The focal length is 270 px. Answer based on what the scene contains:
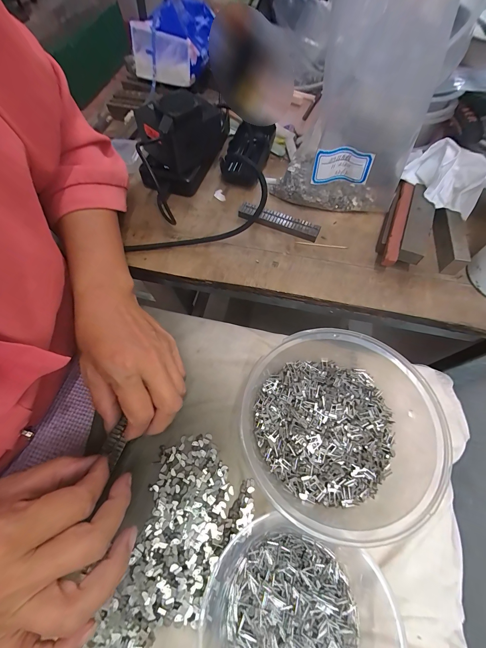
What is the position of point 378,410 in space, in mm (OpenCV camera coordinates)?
(112, 71, 222)

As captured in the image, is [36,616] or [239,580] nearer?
[36,616]

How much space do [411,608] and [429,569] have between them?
30 mm

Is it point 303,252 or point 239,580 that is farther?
point 303,252

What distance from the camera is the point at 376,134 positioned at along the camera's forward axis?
0.317 m

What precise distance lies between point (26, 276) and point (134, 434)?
13.6 cm

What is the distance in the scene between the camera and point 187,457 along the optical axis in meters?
0.239

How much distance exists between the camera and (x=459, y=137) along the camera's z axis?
0.922 feet

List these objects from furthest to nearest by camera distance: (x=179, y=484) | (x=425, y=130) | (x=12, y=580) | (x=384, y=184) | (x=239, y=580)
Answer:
1. (x=384, y=184)
2. (x=425, y=130)
3. (x=179, y=484)
4. (x=239, y=580)
5. (x=12, y=580)

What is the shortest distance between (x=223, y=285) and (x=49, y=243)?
0.156m

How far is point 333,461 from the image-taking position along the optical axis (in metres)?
0.199

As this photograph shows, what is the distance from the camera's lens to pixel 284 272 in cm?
29.7

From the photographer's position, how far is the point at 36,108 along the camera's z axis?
18.4 centimetres

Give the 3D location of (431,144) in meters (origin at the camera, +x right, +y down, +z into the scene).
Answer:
(0.203, -0.193, 0.290)

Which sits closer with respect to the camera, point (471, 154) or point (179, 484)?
point (179, 484)

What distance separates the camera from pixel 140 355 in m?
0.206

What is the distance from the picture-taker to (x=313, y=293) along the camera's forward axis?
28.4cm

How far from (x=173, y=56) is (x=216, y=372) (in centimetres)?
44.2

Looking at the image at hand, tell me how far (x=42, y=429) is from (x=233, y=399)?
17.9 centimetres

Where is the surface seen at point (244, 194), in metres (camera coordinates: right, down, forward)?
(0.002, -0.166, 0.345)

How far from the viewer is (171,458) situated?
0.238 meters

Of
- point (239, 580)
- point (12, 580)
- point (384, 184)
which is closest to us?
point (12, 580)
